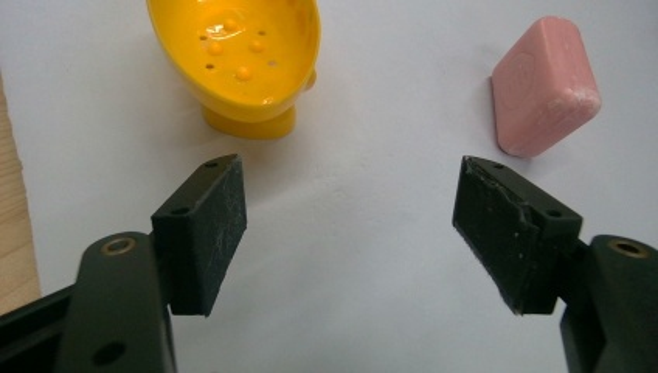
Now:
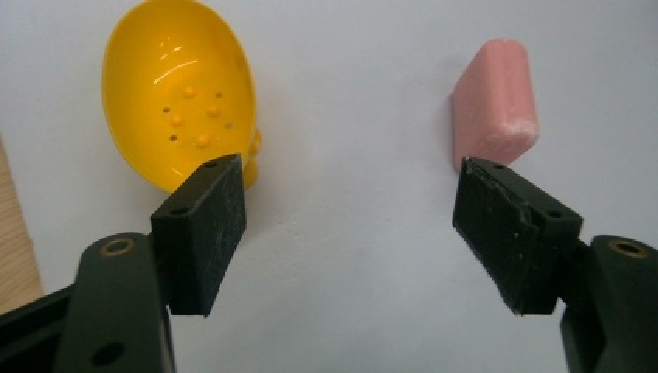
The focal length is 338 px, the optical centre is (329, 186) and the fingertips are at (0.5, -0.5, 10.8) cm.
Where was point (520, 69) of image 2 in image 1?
[576, 44]
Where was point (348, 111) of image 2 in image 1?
[388, 77]
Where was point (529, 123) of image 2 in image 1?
[593, 92]
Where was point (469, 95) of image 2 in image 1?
[518, 69]
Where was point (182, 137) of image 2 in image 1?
[220, 67]
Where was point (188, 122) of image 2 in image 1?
[227, 53]
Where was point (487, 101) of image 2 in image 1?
[545, 70]
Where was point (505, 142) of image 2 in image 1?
[568, 108]
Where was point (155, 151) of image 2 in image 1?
[192, 75]
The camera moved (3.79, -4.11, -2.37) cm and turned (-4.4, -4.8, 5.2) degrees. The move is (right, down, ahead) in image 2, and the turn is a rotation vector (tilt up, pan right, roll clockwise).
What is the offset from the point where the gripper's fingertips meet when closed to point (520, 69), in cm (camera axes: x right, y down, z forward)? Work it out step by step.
In image 1: (576, 44)
Lens distortion: small
Corrected for the turn = (576, 44) rotated by (4.4, 4.8, -5.2) degrees = (617, -25)
Parallax in x = 617 - 520 = 97 px
Pixels from centre = 617 - 329 = 288 px
Depth = (focal length * move right - pixels from centre * move ahead) / parallax = (338 * 3.79 - 288 * (-2.37)) / 97 = (1281.02 - (-682.56)) / 97 = 1963.58 / 97 = 20.2 cm
Right of the camera: about 11.6 cm
Down from the camera: about -7.1 cm
From the fingertips = (right, down, depth) - fingertips = (11.6, -7.1, 20.2) - (0.5, -0.5, 10.8) = (11.1, -6.6, 9.4) cm
Would the fingertips close on that exact spot? no
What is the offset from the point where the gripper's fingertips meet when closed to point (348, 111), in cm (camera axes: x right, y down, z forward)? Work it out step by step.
In image 1: (388, 77)
Lens distortion: small
Corrected for the turn = (388, 77) rotated by (4.4, 4.8, -5.2) degrees = (408, 39)
Parallax in y = 39 - 111 = -72 px
Pixels from centre = 39 - 186 = -147 px
Depth = (focal length * move down - pixels from centre * move ahead) / parallax = (338 * (-4.11) - (-147) * (-2.37)) / (-72) = (-1389.18 - 348.39) / (-72) = -1737.57 / (-72) = 24.1 cm
Right of the camera = (x - centre x) * depth / focal length = (348 - 329) * 24.1 / 338 = 1.4 cm
Down from the camera = (y - centre y) * depth / focal length = (111 - 186) * 24.1 / 338 = -5.3 cm
From the fingertips = (right, down, depth) - fingertips = (1.4, -5.3, 24.1) - (0.5, -0.5, 10.8) = (0.9, -4.8, 13.3) cm
Would the fingertips close on that exact spot? no
